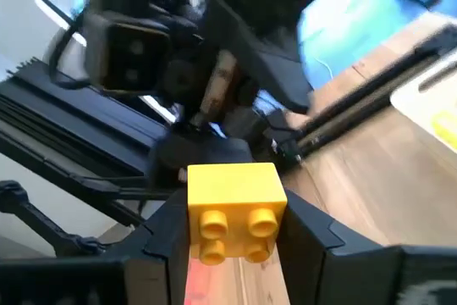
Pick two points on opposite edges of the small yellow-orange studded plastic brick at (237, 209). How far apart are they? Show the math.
True size ≈ 3.5 cm
Edges: (235, 163), (239, 255)
Apparent size = √((239 - 235)² + (255 - 163)²) = 92 px
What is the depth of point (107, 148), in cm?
281.1
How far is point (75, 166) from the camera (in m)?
2.826
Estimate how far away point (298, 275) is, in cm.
7.6
